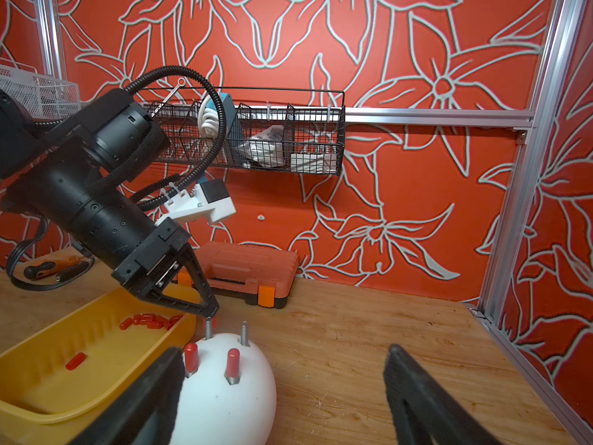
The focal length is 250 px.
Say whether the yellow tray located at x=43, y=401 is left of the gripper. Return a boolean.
True
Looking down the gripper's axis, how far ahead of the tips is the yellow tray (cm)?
11.9 cm
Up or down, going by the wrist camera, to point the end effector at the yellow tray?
Down
